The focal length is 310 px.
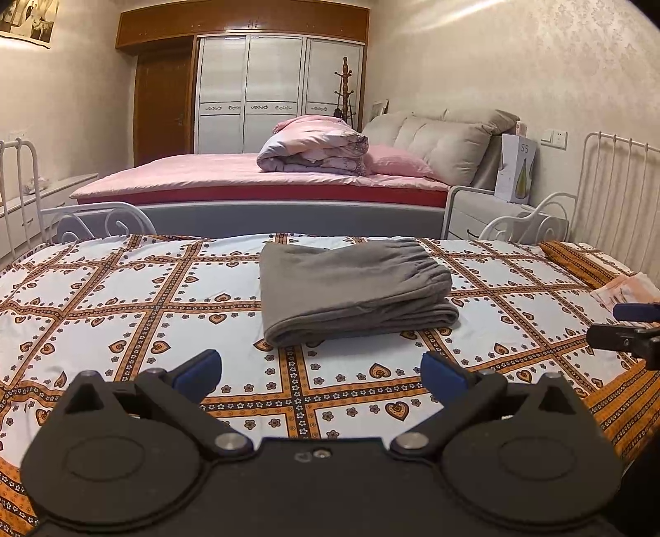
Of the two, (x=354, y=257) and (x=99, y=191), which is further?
(x=99, y=191)

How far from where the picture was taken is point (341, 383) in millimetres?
329

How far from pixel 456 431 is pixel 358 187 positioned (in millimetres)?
1356

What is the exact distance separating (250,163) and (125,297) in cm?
143.3

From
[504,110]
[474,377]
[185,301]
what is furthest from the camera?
[504,110]

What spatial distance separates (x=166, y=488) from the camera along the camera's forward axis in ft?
0.134

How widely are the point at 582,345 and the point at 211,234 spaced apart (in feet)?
4.214

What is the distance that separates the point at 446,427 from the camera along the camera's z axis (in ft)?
0.210

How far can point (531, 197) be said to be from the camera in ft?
4.068

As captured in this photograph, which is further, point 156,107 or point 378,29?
point 156,107

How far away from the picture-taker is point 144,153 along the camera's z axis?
3566 mm

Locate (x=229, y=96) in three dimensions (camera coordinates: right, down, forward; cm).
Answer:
(-119.0, -233.8, 327.8)

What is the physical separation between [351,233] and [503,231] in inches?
25.86

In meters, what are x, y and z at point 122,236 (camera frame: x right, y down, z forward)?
(-0.534, -0.116, 0.686)

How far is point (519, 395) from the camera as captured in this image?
7.8 cm

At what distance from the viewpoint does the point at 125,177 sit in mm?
1310

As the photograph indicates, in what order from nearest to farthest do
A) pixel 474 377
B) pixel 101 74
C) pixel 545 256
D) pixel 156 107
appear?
pixel 474 377, pixel 545 256, pixel 101 74, pixel 156 107

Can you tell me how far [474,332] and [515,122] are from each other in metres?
1.415

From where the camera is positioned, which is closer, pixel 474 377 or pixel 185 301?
pixel 474 377

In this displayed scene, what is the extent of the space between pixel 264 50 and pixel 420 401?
166.18 inches

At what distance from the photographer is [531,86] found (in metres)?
1.065

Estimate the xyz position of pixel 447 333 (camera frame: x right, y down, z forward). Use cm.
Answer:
(18.7, 8.0, 43.3)

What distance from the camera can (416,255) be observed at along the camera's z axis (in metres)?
0.518
